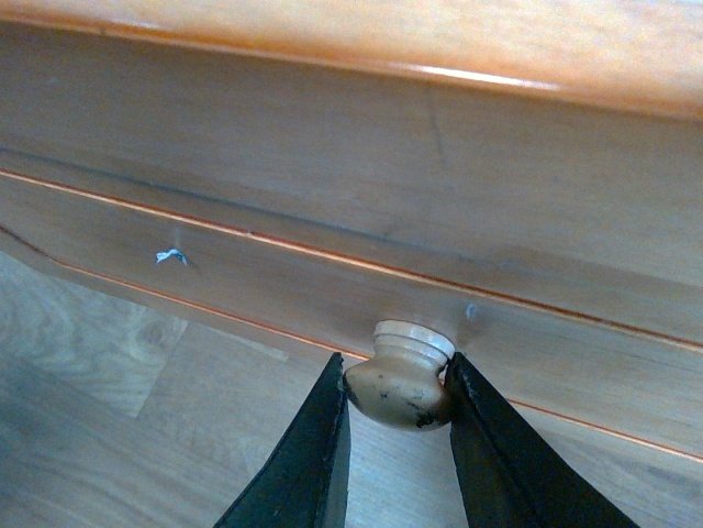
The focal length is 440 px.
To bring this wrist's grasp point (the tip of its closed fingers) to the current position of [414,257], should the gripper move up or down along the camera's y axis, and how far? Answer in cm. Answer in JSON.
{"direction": "up", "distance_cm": 2.4}

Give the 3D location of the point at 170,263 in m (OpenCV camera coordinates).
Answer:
(-0.042, -0.001, 0.100)

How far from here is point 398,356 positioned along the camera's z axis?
0.09m

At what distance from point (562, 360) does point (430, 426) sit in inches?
1.19

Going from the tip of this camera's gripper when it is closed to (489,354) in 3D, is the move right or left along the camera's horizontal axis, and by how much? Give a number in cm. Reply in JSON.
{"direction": "right", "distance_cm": 2.2}

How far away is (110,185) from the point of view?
77 mm

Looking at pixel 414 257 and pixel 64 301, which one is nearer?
pixel 414 257

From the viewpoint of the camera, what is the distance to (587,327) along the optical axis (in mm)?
73

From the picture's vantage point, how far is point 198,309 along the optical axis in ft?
0.44

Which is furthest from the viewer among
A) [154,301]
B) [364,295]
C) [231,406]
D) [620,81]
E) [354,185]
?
[231,406]

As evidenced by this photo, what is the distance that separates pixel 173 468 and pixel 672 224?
45.2 cm

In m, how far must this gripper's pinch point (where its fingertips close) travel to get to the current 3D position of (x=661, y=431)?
0.07

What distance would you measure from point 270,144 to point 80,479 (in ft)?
1.58

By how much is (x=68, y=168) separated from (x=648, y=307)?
0.319 ft

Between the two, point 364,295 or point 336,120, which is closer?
point 336,120

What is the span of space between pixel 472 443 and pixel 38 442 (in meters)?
0.51

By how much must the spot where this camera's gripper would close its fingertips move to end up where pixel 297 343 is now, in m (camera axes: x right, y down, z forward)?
(-0.024, 0.000, 0.031)

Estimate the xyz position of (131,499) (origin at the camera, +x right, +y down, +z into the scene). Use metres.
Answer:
(-0.203, 0.212, 0.397)

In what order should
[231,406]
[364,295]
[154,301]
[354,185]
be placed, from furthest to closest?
[231,406] → [154,301] → [364,295] → [354,185]

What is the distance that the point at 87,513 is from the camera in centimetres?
39.7

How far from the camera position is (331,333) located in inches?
4.39

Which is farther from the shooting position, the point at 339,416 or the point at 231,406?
the point at 231,406

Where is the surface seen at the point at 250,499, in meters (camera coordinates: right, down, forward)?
(-0.014, 0.033, 0.061)

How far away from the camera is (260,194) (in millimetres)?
67

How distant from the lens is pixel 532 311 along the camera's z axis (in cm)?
7.4

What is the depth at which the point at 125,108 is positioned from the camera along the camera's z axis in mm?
60

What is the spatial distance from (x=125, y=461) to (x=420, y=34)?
0.48 m
